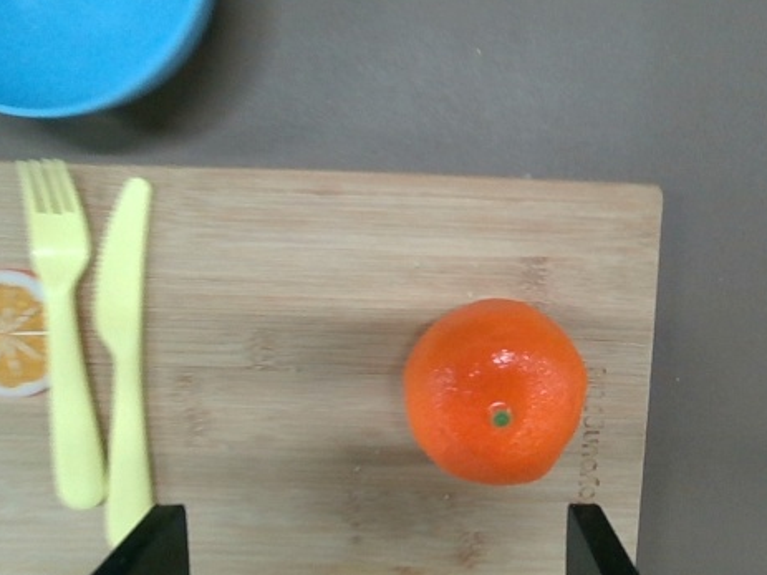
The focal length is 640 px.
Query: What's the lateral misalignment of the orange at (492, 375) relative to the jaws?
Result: right by 3.7 cm
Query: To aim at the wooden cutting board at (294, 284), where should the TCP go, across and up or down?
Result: left by 4.6 cm, up by 4.7 cm
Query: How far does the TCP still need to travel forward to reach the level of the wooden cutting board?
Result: 12.9 cm
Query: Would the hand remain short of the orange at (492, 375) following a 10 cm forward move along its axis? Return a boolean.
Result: false
